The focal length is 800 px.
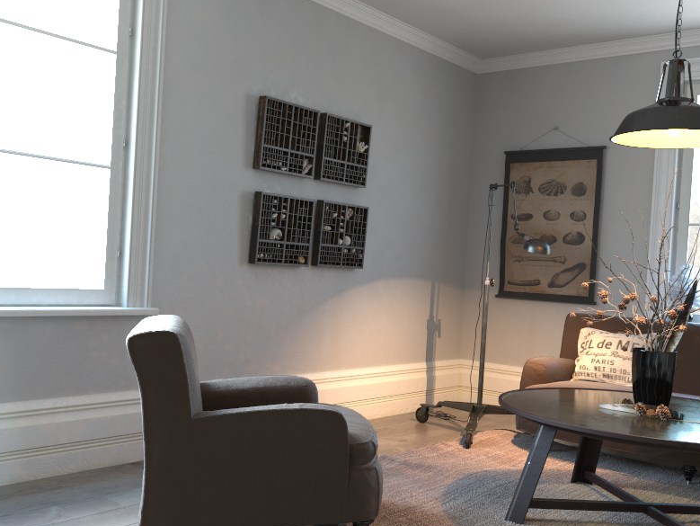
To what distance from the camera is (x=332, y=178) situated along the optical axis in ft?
16.6

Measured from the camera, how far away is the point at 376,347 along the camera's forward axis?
5587 millimetres

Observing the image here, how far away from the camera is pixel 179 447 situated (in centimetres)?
262

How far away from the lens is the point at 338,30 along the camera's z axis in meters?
5.11

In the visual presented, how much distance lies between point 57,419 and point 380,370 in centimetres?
254

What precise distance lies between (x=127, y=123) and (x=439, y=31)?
8.72 ft

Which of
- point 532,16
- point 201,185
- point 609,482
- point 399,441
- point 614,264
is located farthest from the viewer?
point 614,264

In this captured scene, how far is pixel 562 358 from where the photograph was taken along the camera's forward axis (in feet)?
17.0

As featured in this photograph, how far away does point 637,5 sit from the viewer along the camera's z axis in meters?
5.01

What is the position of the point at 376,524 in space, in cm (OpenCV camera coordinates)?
(10, 105, 318)

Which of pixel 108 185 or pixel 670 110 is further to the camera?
pixel 108 185

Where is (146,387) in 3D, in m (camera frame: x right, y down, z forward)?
(-0.68, 0.41, 2.61)

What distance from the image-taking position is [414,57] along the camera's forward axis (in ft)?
19.0

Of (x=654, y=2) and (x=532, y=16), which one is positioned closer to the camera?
(x=654, y=2)

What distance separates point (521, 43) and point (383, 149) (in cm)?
135

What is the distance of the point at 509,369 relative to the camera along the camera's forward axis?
6.19 meters

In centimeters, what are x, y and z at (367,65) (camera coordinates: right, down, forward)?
(12, -132, 537)

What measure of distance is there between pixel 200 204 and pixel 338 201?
117 cm

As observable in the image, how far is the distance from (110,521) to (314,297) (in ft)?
7.45

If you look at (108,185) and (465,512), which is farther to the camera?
(108,185)

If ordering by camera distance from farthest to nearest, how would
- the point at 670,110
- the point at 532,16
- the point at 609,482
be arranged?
the point at 532,16 → the point at 609,482 → the point at 670,110

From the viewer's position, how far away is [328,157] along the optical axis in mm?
4986

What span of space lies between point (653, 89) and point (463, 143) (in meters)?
1.43
